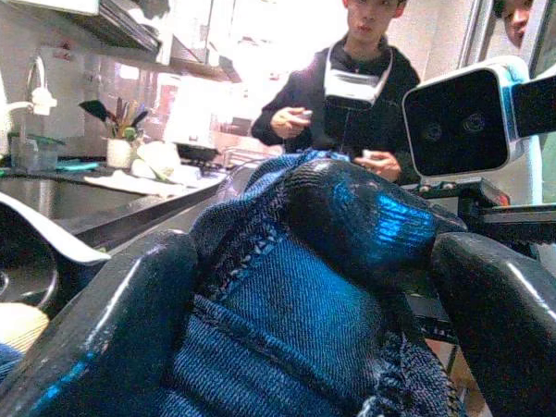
Please report how much more distance separates the camera from the kitchen counter near x=93, y=197 than from pixel x=184, y=292. I need it in cm. About 75.7 cm.
When you look at this photo, can you tell me which of the two, pixel x=220, y=235 or pixel x=152, y=344, is positioned farther away from the camera that took it? Pixel x=220, y=235.
So how far away from us is pixel x=23, y=172 in this picture in cm? About 95.9 cm.
How far away does pixel x=386, y=315 sit from the point where this was shot in cm? About 9.7 cm.
What's the z-distance of pixel x=240, y=321 from the camera in cm? About 8.5 cm.
